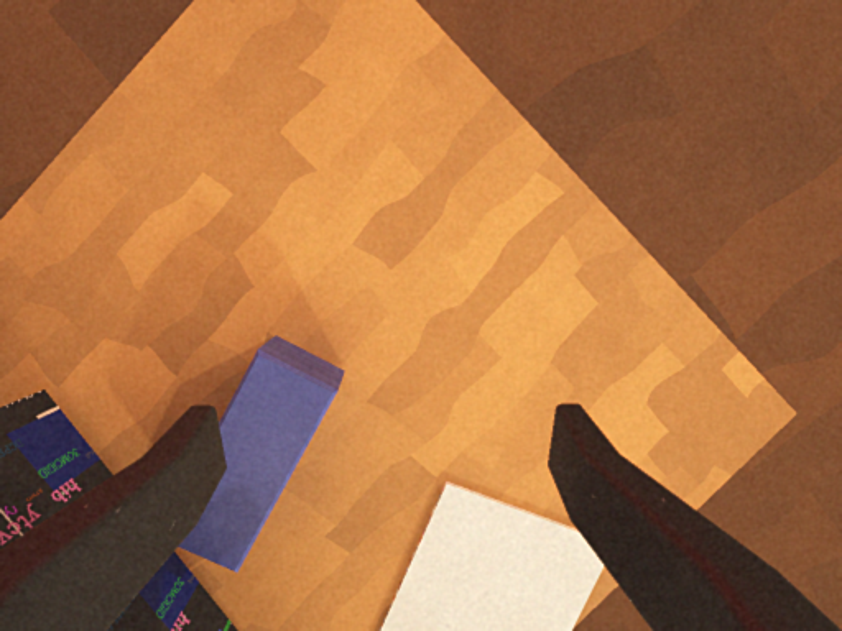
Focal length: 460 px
The gripper should point straight at the tile at <492, 571>. How far must it move in each in-plane direction in cm? Format: JSON Count right and up as positive.
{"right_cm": 4.1, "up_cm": -12.0}

Before grasping pixel <341, 487>, does the gripper need to go left? Format: JSON
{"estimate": true}

Before grasping the block at <262, 446>, does the gripper need to go left? Format: JSON
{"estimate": true}

Distance between end-effector fingertips and pixel <569, 10> in cm? Format: JSON
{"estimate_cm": 17.7}

For pixel <7, 475>, what's the left/right correction for the gripper in cm? Format: JSON Positive means right.
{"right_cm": -12.8}

Determine the axial distance between the fingertips and the block at <262, 446>. (Unit: cm) Format: JSON
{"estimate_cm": 5.0}

Do the fingers need to come up or go down in the wrist cam's view to aim at the block at <262, 446>? Format: JSON
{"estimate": "down"}

Advance the TCP 9 centimeters along its approach direction: would it remain short of the tile at <492, 571>? Format: JSON
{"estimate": false}

